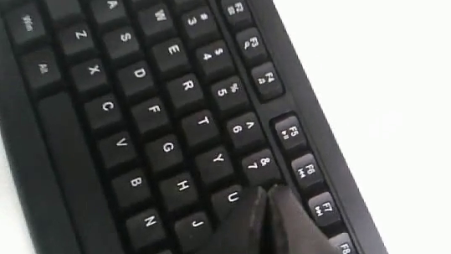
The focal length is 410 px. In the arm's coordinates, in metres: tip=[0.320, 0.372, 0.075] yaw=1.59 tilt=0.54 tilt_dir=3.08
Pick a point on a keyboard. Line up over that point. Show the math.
Keyboard: pixel (145, 105)
Where the gripper would land: (254, 223)
Offset right in the image ~ -0.052 m
Offset up in the image ~ 0.052 m
Image right, in the arm's axes = (cos(yaw), sin(yaw)) = (cos(1.59), sin(1.59)) = (-0.019, 1.000)
Image up, in the arm's axes = (-sin(yaw), cos(yaw)) = (-1.000, -0.019)
Move = offset right * image right + offset up * image up = -0.052 * (-0.019, 1.000) + 0.052 * (-1.000, -0.019) = (-0.051, -0.053) m
New position = tip + move = (0.320, 0.372) + (-0.051, -0.053) = (0.269, 0.319) m
Length of the move = sqrt((-0.051)**2 + (-0.053)**2) = 0.074 m
Lined up to begin with (within 0.02 m)? 0.074 >= 0.02, so no
